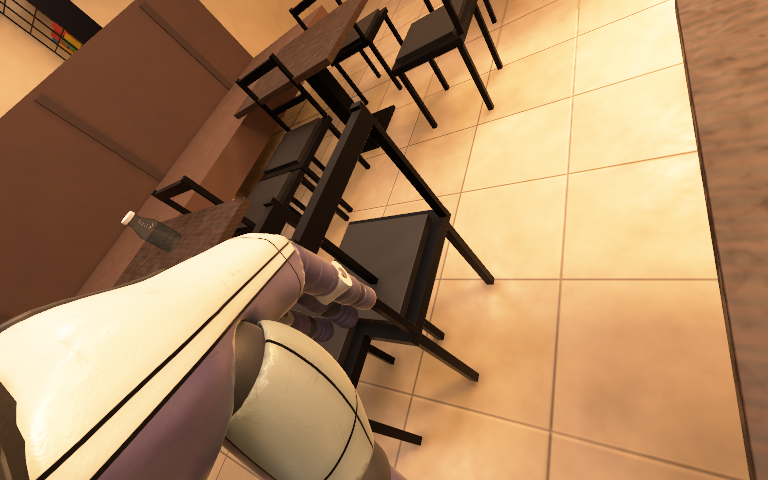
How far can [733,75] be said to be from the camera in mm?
479

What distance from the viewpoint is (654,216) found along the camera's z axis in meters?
1.168

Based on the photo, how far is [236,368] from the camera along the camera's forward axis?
72 millimetres

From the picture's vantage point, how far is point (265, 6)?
16.970ft

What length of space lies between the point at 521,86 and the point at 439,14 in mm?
609

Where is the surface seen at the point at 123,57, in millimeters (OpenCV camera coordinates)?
(-2306, -1616, 3040)

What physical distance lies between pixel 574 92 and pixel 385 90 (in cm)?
172.6

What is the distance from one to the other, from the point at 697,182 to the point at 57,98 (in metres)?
4.020

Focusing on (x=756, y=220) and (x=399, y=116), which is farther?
(x=399, y=116)

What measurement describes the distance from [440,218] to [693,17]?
0.684 meters

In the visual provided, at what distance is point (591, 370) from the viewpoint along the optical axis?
1038 mm

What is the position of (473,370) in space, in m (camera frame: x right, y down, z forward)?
(0.311, 0.454, 1.194)

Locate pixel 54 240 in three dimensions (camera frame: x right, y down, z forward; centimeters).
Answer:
(-250.8, 0.4, 261.4)

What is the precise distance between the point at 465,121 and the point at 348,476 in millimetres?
2210

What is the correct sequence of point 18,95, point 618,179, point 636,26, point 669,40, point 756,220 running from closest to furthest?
1. point 756,220
2. point 618,179
3. point 669,40
4. point 636,26
5. point 18,95

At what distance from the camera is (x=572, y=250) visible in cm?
127.1

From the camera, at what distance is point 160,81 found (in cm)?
325.4

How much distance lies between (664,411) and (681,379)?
3.83 inches

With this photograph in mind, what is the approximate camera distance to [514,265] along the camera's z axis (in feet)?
4.516

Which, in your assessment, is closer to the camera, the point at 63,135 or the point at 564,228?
the point at 564,228

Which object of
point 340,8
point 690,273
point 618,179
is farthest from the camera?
point 340,8

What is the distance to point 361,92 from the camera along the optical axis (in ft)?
10.919

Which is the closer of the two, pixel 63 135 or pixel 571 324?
pixel 571 324
